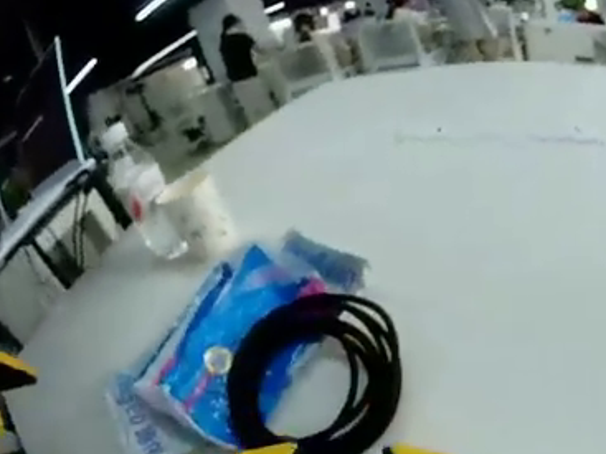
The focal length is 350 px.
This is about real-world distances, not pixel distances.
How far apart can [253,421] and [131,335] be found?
208 millimetres

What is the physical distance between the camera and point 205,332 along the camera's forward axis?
0.720 ft

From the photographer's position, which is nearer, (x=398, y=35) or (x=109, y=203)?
(x=109, y=203)

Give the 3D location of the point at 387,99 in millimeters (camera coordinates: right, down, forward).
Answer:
(172, -275, 696)

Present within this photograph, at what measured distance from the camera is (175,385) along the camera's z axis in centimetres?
18.6

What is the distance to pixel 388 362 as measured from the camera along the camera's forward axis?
176mm

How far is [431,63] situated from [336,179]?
255.0 centimetres

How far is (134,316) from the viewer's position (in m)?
0.339

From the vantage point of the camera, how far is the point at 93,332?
0.349 m

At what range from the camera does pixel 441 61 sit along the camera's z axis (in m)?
2.556

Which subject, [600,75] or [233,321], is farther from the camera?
[600,75]

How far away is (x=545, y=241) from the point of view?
0.720 feet

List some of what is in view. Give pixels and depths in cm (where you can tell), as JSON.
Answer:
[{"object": "package", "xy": [208, 354], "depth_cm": 21.1}, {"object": "cable", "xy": [309, 365]}, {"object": "cup", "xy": [195, 215], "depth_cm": 34.6}]

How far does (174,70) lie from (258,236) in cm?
476.5

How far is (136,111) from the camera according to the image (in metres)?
4.335

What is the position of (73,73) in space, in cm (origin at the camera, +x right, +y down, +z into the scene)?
(-322.5, -227.8, 380.0)

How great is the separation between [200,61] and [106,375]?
486.8 cm

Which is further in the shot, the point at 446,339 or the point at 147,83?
the point at 147,83
